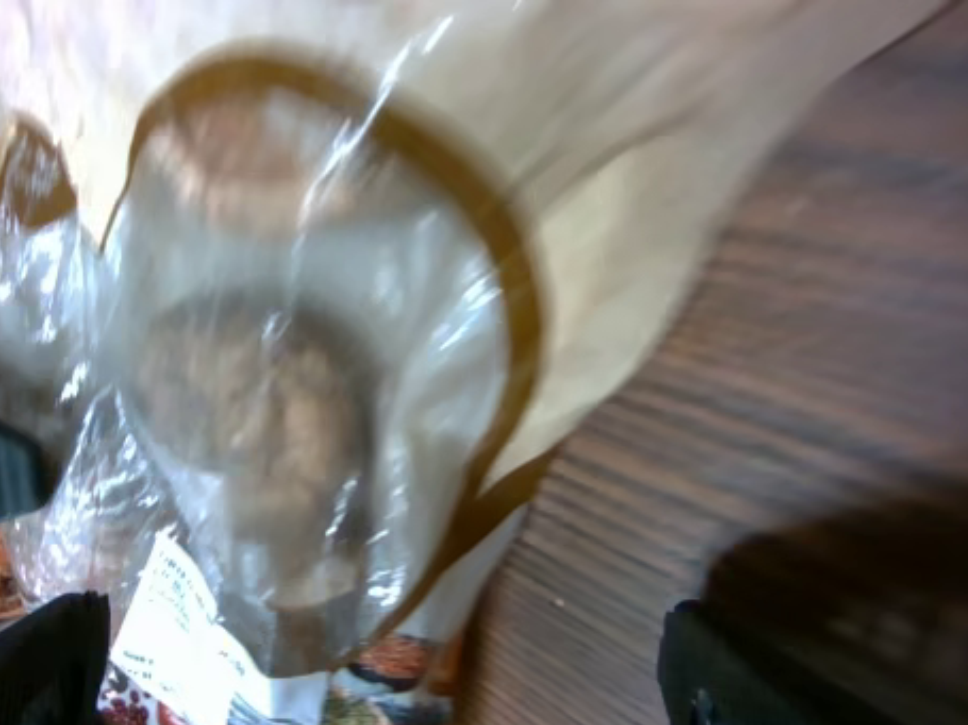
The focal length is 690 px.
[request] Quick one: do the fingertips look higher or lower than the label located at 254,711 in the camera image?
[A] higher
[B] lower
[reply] [A] higher
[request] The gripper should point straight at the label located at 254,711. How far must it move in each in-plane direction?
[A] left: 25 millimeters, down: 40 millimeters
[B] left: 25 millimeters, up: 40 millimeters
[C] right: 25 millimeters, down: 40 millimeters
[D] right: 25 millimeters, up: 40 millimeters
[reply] [A] left: 25 millimeters, down: 40 millimeters
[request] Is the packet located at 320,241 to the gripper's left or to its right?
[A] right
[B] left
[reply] [B] left
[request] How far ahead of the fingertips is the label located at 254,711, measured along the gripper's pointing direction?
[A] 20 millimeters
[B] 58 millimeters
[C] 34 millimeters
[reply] [A] 20 millimeters
